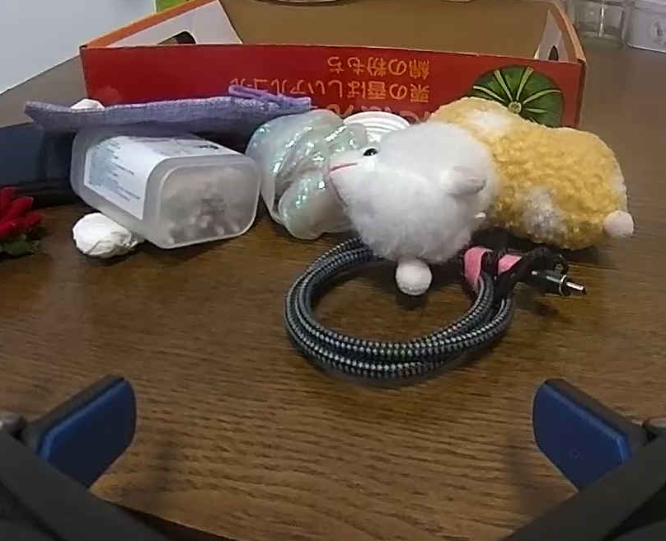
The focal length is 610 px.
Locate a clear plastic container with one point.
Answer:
(163, 183)

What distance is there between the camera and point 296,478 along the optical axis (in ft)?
0.608

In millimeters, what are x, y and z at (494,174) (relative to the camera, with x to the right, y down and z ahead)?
(67, -39, 244)

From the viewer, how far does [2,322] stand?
254mm

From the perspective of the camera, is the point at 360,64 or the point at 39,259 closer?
the point at 39,259

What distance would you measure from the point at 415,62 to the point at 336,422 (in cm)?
21.7

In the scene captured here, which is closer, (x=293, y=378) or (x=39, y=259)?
(x=293, y=378)

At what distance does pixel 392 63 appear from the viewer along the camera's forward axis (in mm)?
337

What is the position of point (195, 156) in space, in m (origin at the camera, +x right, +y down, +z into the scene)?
(-0.063, -0.052, 0.273)

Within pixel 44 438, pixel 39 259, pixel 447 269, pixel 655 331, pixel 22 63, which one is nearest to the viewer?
pixel 44 438

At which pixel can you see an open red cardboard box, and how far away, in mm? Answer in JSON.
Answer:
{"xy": [336, 76], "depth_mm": 349}

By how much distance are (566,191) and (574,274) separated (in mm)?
42

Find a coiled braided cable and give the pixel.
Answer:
(398, 319)

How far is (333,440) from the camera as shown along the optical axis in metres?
0.198

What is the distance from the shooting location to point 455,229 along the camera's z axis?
0.756ft

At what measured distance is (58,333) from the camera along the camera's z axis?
0.812 ft

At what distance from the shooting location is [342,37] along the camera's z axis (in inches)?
22.16

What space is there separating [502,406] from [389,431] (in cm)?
4.1

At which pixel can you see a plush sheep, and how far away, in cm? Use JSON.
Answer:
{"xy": [485, 179], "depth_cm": 23.0}

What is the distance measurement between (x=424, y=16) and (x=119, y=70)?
0.953 feet

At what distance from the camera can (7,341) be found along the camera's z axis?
0.243 m
